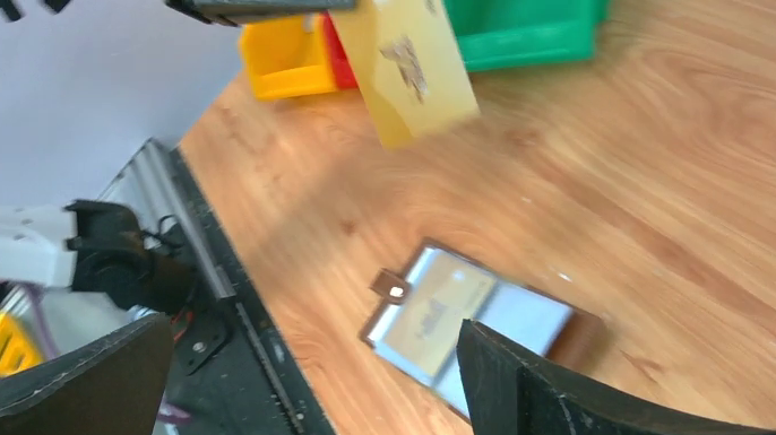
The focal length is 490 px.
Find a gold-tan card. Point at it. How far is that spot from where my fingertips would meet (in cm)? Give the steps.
Where the fingertips would meet: at (312, 327), depth ≈ 14.9 cm
Gold-tan card: at (395, 33), depth ≈ 24.6 cm
Ahead = object depth - fingertip depth = 24.6 - 14.9 = 9.7 cm
Right of the fingertips ≈ 3.8 cm
Down from the fingertips ≈ -13.8 cm
Straight-line distance = √(ahead² + right² + down²) = √(9.7² + 3.8² + (-13.8)²) = 17.3 cm
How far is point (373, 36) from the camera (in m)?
0.248
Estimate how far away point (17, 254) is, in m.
0.410
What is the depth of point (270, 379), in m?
0.460
